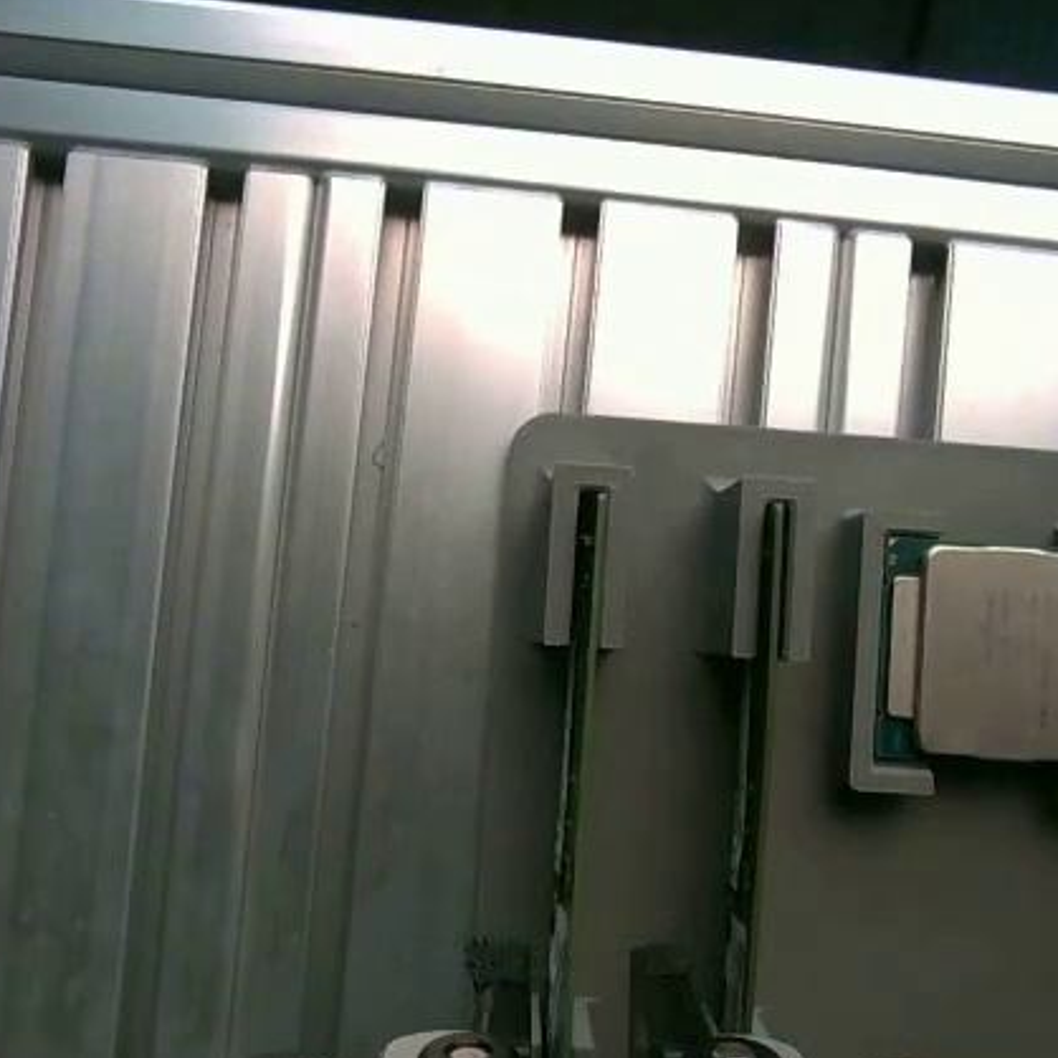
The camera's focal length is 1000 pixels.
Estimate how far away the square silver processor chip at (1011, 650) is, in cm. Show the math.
Real size ≈ 4.2 cm
Edges: (1006, 760), (1016, 550)
Apparent size = √((1016 - 1006)² + (760 - 550)²) = 210 px
Depth = focal length × real size / apparent size = 1000 × 4.2 / 210 = 20.0 cm
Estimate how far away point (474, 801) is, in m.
0.217
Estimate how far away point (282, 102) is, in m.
0.225
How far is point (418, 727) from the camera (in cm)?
21.7
